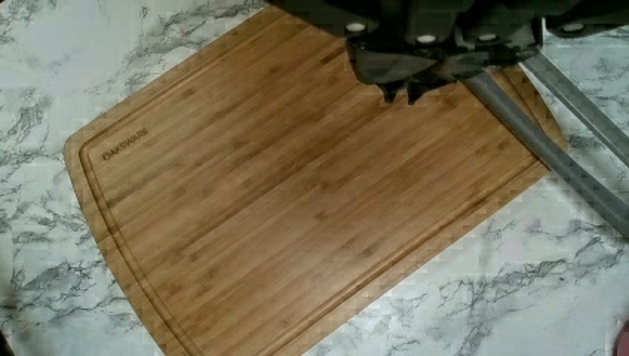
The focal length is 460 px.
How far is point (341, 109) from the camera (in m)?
0.438
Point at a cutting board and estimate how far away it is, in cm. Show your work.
Pixel: (297, 199)
Edges: (200, 50), (379, 294)
Apparent size = √((379 − 200)² + (294 − 50)²) = 303 px
True size ≈ 29.6 cm
Distance = focal length × true size ÷ apparent size = 460 × 29.6 ÷ 303 = 44.9 cm
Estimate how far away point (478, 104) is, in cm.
43.3
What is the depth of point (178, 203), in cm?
42.9
